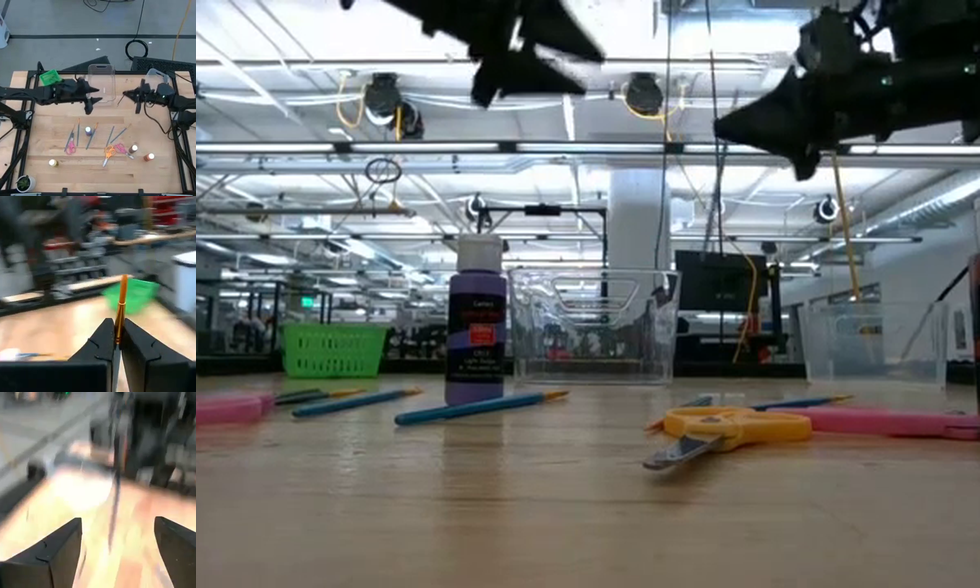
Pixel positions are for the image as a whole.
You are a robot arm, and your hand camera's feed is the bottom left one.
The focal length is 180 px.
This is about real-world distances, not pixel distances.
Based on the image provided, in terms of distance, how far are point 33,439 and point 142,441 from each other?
2.53 meters

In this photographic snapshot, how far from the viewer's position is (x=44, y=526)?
1.405ft

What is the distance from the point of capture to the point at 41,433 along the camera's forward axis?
2633mm

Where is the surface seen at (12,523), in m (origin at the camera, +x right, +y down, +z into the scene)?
(-0.206, 0.081, 0.426)

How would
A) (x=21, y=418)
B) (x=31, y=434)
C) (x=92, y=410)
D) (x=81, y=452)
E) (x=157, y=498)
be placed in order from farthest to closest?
(x=92, y=410) > (x=21, y=418) > (x=31, y=434) > (x=81, y=452) > (x=157, y=498)

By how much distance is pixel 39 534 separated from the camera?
1.340 ft

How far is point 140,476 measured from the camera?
22.81 inches

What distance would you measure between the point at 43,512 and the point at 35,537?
7.5 cm

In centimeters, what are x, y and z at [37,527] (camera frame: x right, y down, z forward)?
(-14.4, 9.0, 42.4)

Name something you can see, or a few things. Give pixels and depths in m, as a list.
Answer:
- brush (116, 495): 0.529 m

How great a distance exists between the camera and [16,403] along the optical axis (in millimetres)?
3546

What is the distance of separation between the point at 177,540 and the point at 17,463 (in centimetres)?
220.0

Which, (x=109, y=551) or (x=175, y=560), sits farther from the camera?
(x=109, y=551)

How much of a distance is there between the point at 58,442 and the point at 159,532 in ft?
8.26

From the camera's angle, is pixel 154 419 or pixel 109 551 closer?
pixel 154 419

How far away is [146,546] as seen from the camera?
0.41 m

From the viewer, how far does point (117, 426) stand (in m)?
0.26

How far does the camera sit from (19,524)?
1.395ft
